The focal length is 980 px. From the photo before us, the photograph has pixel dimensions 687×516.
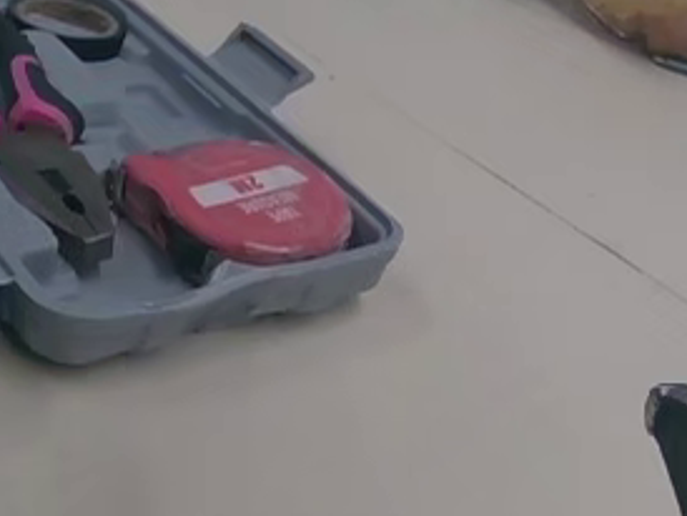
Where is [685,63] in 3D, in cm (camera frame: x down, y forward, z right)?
(-11.3, 61.8, 20.0)

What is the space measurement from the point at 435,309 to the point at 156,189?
97 millimetres

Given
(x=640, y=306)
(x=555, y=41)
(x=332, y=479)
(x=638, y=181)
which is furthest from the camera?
(x=555, y=41)

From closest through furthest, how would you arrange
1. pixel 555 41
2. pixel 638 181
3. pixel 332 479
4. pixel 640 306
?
pixel 332 479, pixel 640 306, pixel 638 181, pixel 555 41

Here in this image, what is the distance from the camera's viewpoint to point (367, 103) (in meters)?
0.44

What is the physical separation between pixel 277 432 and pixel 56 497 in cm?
6.1

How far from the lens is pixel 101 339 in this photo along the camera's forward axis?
0.798ft

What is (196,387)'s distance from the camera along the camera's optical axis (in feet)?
0.85

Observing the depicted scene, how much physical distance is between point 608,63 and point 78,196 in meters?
0.39

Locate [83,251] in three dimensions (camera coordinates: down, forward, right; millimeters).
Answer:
(-2, 268, -71)

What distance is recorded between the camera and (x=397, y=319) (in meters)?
0.31

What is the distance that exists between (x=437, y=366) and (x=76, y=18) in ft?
0.69

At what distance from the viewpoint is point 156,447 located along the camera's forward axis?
23.8 centimetres

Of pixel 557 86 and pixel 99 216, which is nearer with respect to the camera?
pixel 99 216

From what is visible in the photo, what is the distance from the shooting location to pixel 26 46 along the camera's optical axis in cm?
34.7

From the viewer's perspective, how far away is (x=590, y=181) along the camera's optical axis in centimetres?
44.6

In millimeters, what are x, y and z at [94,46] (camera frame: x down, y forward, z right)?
(-79, 374, -94)

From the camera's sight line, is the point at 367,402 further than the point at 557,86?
No

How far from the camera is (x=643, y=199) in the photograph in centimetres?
44.7

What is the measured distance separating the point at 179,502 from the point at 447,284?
141 mm

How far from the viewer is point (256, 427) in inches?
10.00

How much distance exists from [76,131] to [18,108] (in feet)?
0.06
